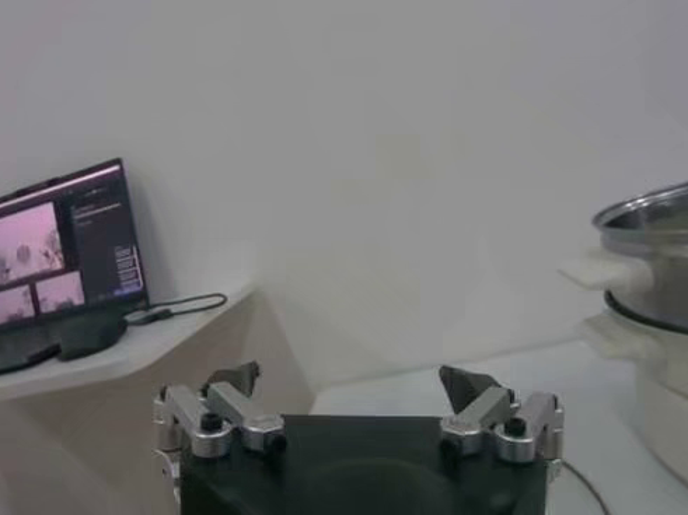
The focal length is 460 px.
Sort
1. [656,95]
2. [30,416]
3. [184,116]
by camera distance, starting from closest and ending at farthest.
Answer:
1. [656,95]
2. [184,116]
3. [30,416]

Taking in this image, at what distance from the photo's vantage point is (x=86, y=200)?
0.797 m

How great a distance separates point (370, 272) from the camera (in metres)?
0.745

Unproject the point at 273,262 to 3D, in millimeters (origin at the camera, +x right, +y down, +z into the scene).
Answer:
(-118, 8, 773)

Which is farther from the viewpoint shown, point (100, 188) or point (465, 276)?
point (100, 188)

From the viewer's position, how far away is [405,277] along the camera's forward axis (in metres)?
0.736

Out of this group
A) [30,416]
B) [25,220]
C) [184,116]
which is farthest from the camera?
[30,416]

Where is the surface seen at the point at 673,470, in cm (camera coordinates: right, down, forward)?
(27.3, 17.7, 38.4)

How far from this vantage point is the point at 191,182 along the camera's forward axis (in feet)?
2.562

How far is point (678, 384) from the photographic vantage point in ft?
1.152

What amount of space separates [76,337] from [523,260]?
613mm

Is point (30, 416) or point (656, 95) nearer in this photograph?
point (656, 95)

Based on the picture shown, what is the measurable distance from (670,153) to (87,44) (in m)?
0.933

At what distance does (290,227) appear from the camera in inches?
29.88

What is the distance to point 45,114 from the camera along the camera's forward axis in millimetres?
816

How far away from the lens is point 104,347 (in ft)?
1.725

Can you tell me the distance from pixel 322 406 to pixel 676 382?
47.2 centimetres

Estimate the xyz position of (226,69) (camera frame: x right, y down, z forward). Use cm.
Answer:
(-19.2, -30.5, 74.2)

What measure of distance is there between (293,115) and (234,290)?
0.301 metres

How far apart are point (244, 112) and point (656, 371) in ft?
2.120

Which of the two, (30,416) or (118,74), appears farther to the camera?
(30,416)

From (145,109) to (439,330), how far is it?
617mm

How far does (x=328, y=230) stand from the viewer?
0.748m
